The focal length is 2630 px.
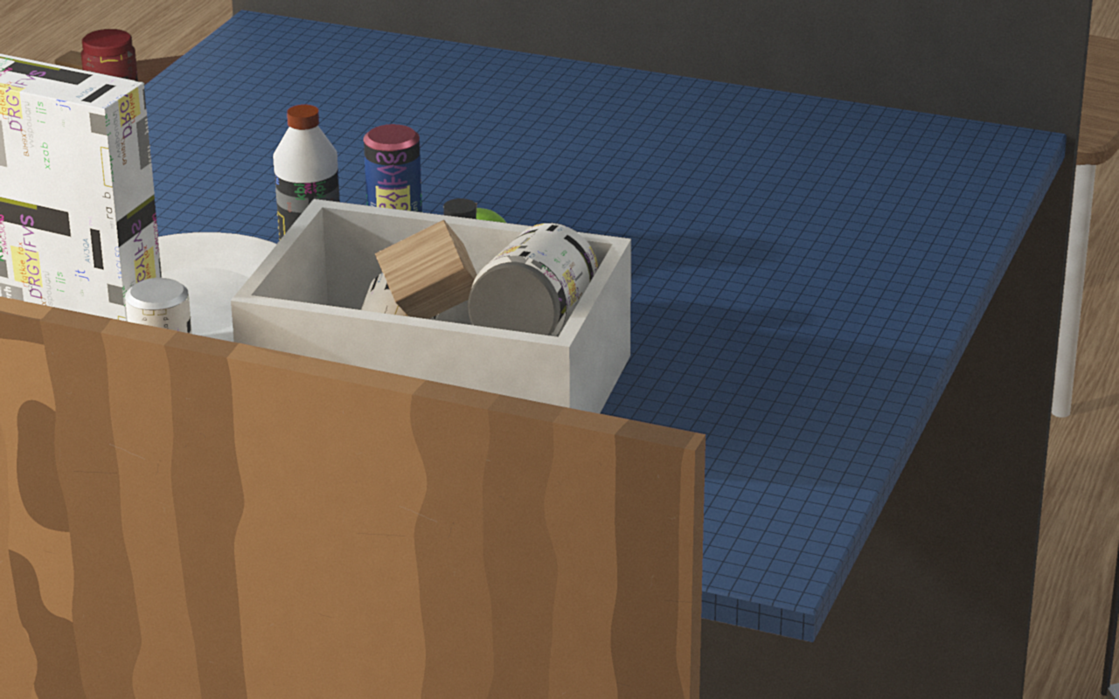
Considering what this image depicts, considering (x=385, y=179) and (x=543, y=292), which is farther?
(x=385, y=179)

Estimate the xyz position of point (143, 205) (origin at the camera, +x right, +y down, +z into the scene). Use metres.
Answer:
(-0.357, -0.123, 2.260)

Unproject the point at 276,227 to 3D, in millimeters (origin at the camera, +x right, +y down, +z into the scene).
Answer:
(-282, -122, 2625)

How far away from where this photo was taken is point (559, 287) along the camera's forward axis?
2225mm

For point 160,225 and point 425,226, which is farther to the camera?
point 160,225

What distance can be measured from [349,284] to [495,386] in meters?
0.275

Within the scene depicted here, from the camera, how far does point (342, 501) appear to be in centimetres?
172.4

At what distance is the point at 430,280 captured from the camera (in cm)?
224.2

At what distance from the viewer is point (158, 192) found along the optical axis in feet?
8.841

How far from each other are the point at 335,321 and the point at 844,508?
45.5 cm

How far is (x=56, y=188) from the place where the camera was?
88.04 inches

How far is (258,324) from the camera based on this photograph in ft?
7.374

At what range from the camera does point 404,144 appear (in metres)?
2.481

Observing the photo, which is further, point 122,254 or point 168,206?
point 168,206

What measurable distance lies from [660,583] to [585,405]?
1.984 ft

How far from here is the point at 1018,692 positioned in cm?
316.5

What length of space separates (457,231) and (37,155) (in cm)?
38.2
